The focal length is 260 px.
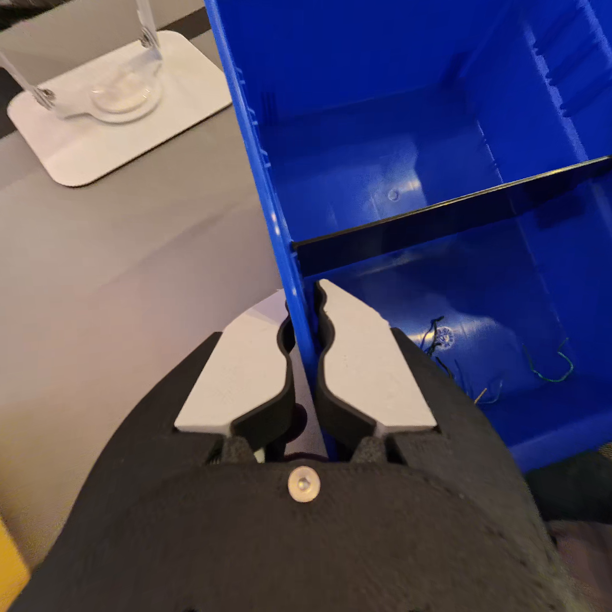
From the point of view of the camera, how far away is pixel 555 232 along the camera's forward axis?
18.5cm

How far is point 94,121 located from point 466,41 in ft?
1.215

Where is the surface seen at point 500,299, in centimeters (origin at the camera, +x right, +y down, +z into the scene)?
(14.9, -0.5, 19.7)

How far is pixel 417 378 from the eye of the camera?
0.075 meters

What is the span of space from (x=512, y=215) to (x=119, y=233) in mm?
346

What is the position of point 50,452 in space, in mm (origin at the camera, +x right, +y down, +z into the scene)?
(-192, 110, 193)

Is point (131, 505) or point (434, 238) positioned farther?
point (434, 238)

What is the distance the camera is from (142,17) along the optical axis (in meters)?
0.283

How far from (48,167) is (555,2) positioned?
1.438ft

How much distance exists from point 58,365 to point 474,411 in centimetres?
28.9

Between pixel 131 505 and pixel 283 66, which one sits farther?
pixel 283 66

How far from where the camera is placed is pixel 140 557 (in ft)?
0.133

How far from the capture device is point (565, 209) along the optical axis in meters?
0.176

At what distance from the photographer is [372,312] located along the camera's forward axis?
0.335ft

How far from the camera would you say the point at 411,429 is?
0.204 ft

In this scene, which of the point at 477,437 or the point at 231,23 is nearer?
the point at 477,437

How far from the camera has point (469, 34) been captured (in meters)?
0.185
